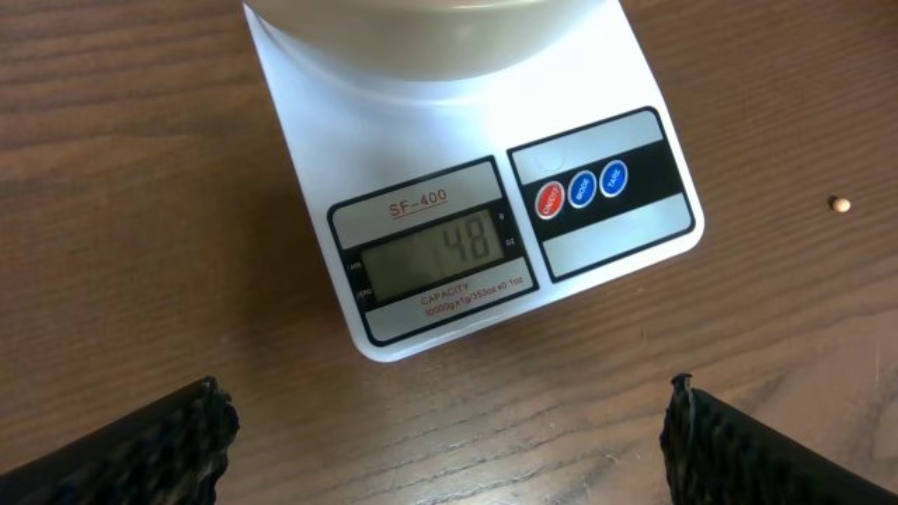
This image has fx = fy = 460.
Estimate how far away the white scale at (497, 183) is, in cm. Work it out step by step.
True size ≈ 14.7 cm
Edges: (302, 190), (650, 74)
Size in pixels = √((650 - 302)² + (190 - 74)²) = 367 px
Distance from the camera = focal length · true size / size in pixels = 460 · 14.7 / 367 = 18.4 cm
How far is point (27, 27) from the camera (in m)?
0.191
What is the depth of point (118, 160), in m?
0.184
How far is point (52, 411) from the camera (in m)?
0.166
